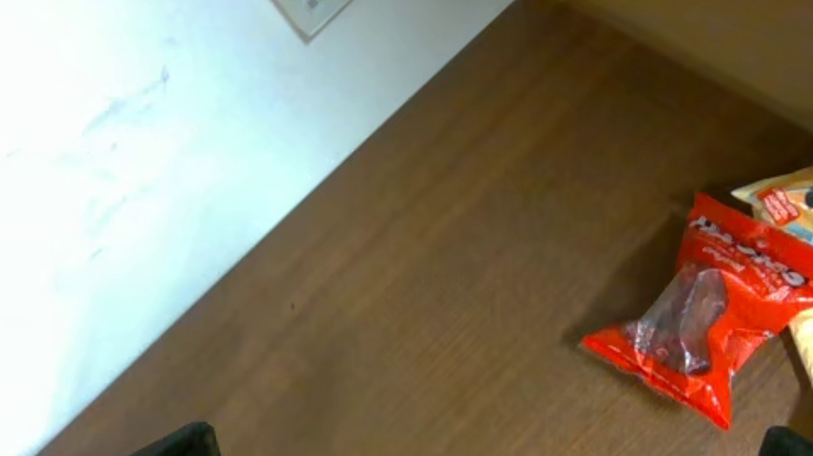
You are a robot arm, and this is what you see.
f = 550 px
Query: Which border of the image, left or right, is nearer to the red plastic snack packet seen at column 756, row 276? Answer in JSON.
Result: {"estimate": "right"}
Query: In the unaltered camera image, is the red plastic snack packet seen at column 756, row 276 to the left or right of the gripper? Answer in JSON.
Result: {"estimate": "right"}
